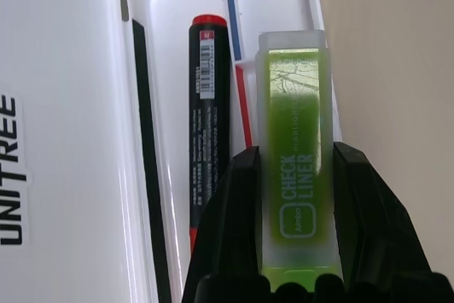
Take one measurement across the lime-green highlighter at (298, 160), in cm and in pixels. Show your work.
Real size ≈ 2.4 cm
Edges: (261, 163), (332, 159)
Apparent size = √((332 − 261)² + (163 − 159)²) = 71 px
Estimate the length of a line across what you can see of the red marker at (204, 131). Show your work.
Real size ≈ 1.7 cm
Edges: (189, 131), (229, 131)
Apparent size = 229 − 189 = 40 px
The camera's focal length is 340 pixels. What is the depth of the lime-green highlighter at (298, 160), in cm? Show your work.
Depth = focal length × real size ÷ apparent size = 340 × 2.4 ÷ 71 = 11.5 cm
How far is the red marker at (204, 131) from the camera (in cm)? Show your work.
Depth = focal length × real size ÷ apparent size = 340 × 1.7 ÷ 40 = 14.4 cm
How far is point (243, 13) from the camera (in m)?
0.16
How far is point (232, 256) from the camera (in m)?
0.07
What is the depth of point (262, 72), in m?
0.11
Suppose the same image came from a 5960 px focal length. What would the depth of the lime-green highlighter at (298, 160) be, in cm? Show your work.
Depth = focal length × real size ÷ apparent size = 5960 × 2.4 ÷ 71 = 201.5 cm
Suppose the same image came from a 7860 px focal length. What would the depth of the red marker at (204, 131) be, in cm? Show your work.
Depth = focal length × real size ÷ apparent size = 7860 × 1.7 ÷ 40 = 334.1 cm
